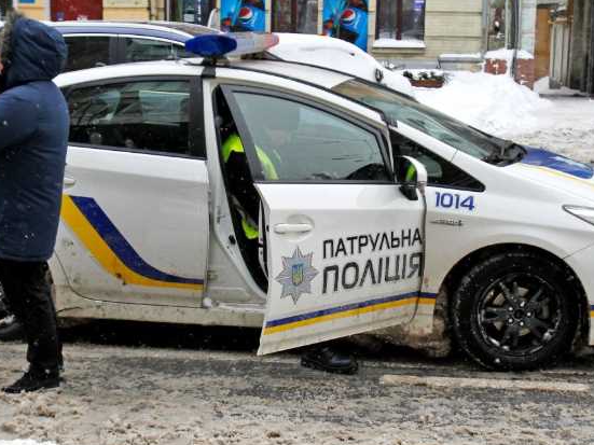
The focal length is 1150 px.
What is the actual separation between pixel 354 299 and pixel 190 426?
1088 millimetres

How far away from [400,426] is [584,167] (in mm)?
2245

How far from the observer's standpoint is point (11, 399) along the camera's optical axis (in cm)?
520

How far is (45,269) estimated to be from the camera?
5.34m

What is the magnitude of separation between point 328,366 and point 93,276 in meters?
1.31

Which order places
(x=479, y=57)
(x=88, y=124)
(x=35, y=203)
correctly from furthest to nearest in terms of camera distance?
(x=479, y=57), (x=88, y=124), (x=35, y=203)

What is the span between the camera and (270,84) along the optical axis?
594 centimetres

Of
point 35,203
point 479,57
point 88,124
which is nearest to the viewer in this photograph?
point 35,203

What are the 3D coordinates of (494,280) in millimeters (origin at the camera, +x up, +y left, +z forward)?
(-291, -985, 5771)

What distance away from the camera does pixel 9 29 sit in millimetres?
5016

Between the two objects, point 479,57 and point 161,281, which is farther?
point 479,57

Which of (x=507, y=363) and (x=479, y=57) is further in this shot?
(x=479, y=57)

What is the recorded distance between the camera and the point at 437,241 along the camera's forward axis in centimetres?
575

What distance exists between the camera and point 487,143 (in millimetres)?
6502

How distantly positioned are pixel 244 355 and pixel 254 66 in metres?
1.56

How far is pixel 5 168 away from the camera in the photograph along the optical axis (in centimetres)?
508

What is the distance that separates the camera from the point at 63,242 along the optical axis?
234 inches

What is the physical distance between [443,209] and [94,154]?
182 centimetres

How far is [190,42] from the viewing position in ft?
19.4

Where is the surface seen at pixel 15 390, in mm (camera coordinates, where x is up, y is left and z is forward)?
(-780, 1304, 5293)

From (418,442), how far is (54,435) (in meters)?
1.51

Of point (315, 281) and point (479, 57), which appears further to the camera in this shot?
point (479, 57)

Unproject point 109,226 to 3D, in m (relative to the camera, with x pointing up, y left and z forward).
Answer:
(-0.02, 0.96, 5.88)
